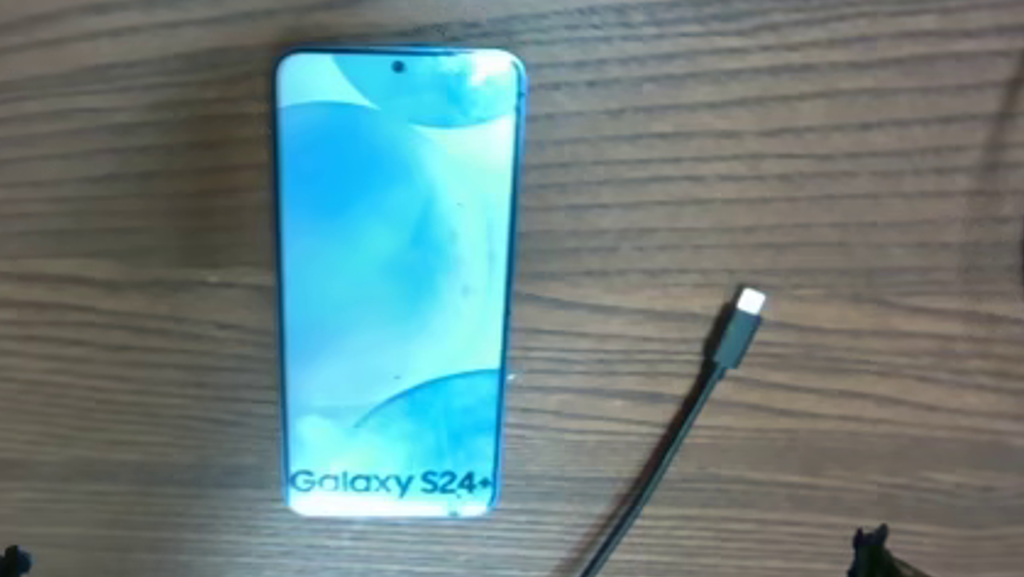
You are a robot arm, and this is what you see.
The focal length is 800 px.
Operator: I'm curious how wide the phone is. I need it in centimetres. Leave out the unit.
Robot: 7.4
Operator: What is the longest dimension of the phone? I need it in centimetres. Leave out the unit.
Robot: 15.6
